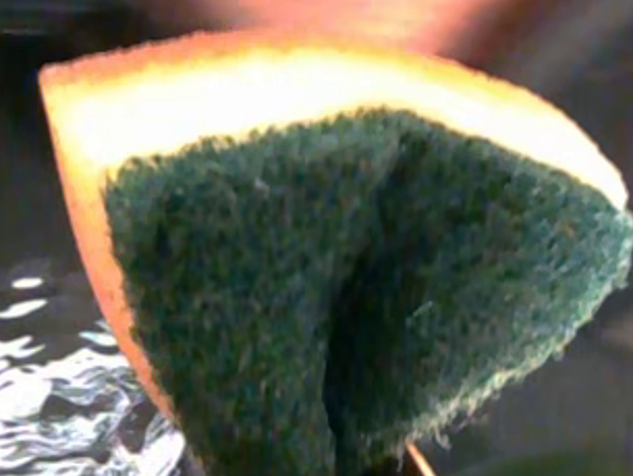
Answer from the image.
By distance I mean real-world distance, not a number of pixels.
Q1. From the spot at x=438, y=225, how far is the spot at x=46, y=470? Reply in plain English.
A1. In the real scene, the spot at x=438, y=225 and the spot at x=46, y=470 are separated by 5.5 in, point to point.

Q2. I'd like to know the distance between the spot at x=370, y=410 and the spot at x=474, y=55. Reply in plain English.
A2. The vector from the spot at x=370, y=410 to the spot at x=474, y=55 has a length of 5.8 in.

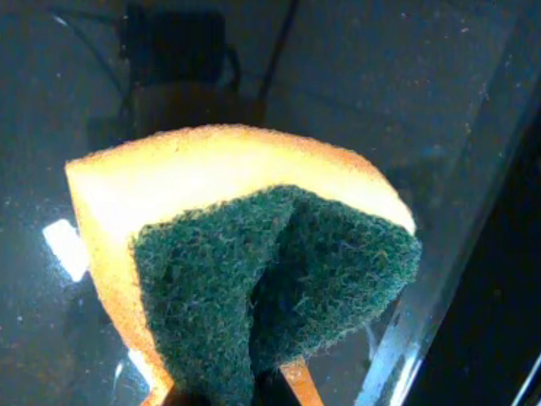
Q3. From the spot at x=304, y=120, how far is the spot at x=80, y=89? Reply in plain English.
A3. In the real scene, the spot at x=304, y=120 and the spot at x=80, y=89 are separated by 2.7 in, point to point.

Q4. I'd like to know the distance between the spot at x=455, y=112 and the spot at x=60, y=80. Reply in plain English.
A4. The vector from the spot at x=455, y=112 to the spot at x=60, y=80 has a length of 5.0 in.

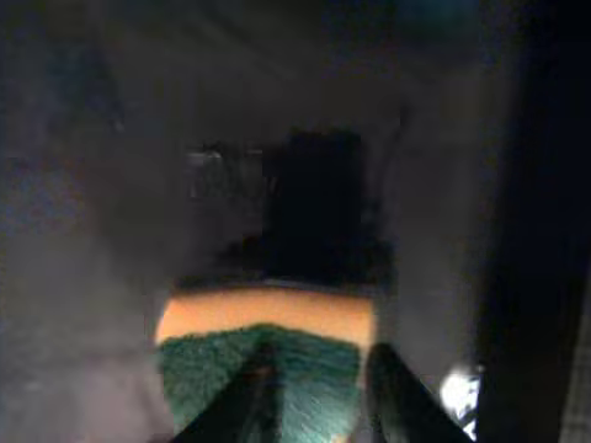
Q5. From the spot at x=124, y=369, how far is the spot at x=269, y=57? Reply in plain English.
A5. In the real scene, the spot at x=124, y=369 and the spot at x=269, y=57 are separated by 4.2 in, point to point.

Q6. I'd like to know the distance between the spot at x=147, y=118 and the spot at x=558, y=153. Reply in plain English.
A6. The vector from the spot at x=147, y=118 to the spot at x=558, y=153 has a length of 5.0 in.

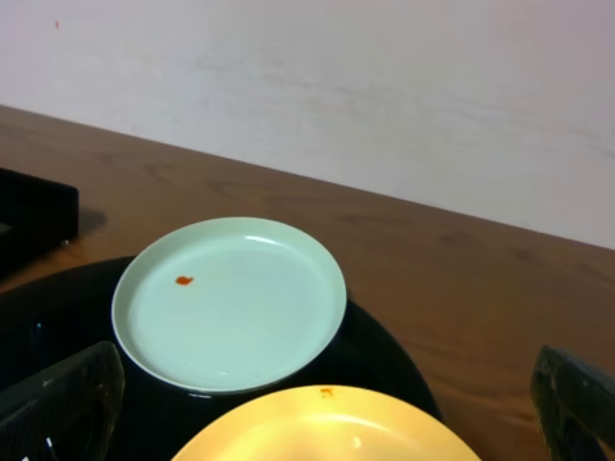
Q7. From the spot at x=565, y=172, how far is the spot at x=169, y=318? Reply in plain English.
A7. In the real scene, the spot at x=565, y=172 and the spot at x=169, y=318 are separated by 19.5 in, point to point.

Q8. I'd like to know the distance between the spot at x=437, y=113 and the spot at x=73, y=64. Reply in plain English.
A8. The vector from the spot at x=437, y=113 to the spot at x=73, y=64 has a length of 22.9 in.

